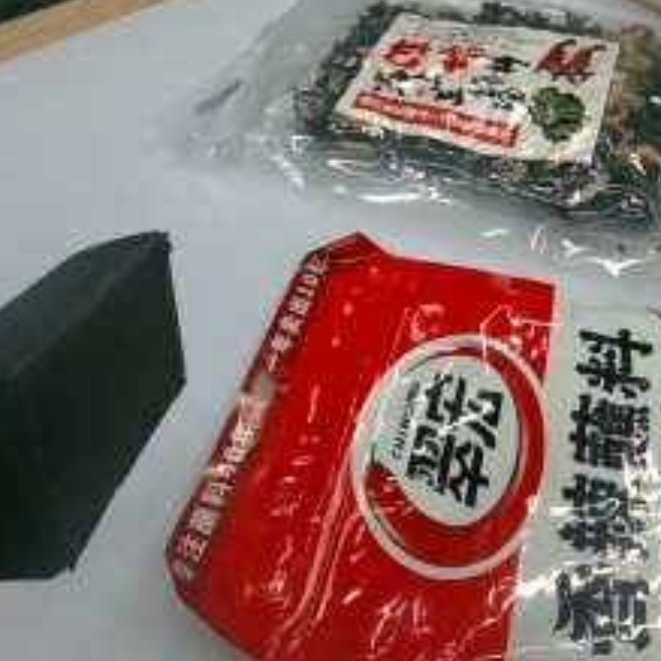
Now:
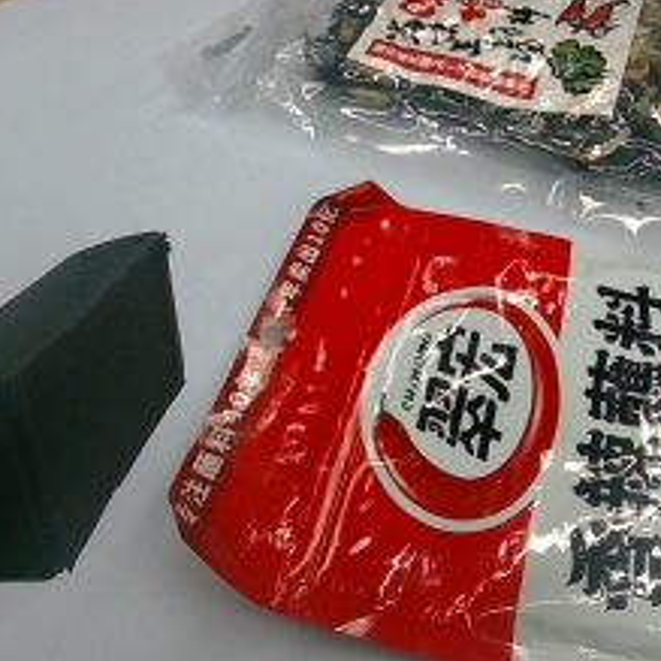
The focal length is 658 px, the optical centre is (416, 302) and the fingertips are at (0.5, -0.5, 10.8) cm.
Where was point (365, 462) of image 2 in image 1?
[356, 512]
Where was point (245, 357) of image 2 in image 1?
[239, 412]
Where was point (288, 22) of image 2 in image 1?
[277, 76]
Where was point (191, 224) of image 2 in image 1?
[186, 278]
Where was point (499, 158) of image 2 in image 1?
[483, 206]
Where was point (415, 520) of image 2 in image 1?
[405, 569]
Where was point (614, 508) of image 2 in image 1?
[598, 552]
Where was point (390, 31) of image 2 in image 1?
[376, 83]
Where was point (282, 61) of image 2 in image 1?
[272, 116]
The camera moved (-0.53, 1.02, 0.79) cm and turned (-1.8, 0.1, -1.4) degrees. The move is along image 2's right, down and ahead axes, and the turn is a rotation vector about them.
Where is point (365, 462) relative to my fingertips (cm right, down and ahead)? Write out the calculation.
Match in image 1: (356, 512)
Lens distortion: small
Without the rotation = (356, 512) rotated by (1.8, -0.1, 1.4) degrees = (351, 488)
Shift in y = 488 - 462 = 26 px
Pixels from centre = 488 - 302 = 186 px
Depth = (focal length · move down - pixels from centre · move ahead) / shift = (658 · 1.02 - 186 · 0.79) / 26 = (671.16 - 146.94) / 26 = 524.22 / 26 = 20.2 cm
Right of the camera = (x - centre x) · depth / focal length = (365 - 416) · 20.2 / 658 = -1.6 cm
Down from the camera = (y - centre y) · depth / focal length = (462 - 302) · 20.2 / 658 = 4.9 cm
Offset = (right, down, depth) - fingertips = (-1.6, 4.9, 20.2) - (0.5, -0.5, 10.8) = (-2.1, 5.4, 9.4) cm
If I closed now, would that point be between the fingertips? no
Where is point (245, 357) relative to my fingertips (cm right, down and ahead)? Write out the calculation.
Match in image 1: (239, 412)
Lens distortion: small
Without the rotation = (239, 412) rotated by (1.8, -0.1, 1.4) degrees = (236, 387)
Shift in y = 387 - 357 = 30 px
Pixels from centre = 387 - 302 = 85 px
Depth = (focal length · move down - pixels from centre · move ahead) / shift = (658 · 1.02 - 85 · 0.79) / 30 = (671.16 - 67.15) / 30 = 604.01 / 30 = 20.1 cm
Right of the camera = (x - centre x) · depth / focal length = (245 - 416) · 20.1 / 658 = -5.2 cm
Down from the camera = (y - centre y) · depth / focal length = (357 - 302) · 20.1 / 658 = 1.7 cm
Offset = (right, down, depth) - fingertips = (-5.2, 1.7, 20.1) - (0.5, -0.5, 10.8) = (-5.7, 2.2, 9.3) cm
If I closed now, would that point be between the fingertips? no
